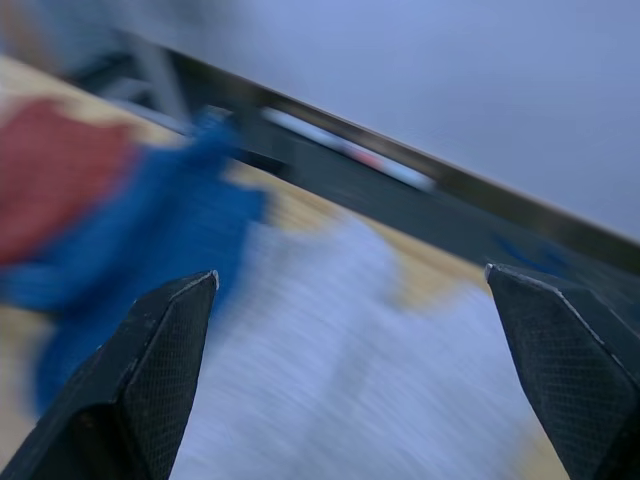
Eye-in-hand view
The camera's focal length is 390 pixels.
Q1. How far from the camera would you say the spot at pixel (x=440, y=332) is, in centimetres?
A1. Roughly 18.5 cm

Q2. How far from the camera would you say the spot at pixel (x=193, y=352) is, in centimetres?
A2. Roughly 8.7 cm

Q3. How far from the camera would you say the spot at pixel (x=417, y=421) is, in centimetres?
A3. Roughly 15.8 cm

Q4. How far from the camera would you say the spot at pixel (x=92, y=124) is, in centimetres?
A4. Roughly 28.7 cm

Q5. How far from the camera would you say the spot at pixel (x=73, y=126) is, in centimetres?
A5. Roughly 28.1 cm

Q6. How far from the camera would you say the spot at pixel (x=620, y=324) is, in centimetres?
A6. Roughly 6.6 cm

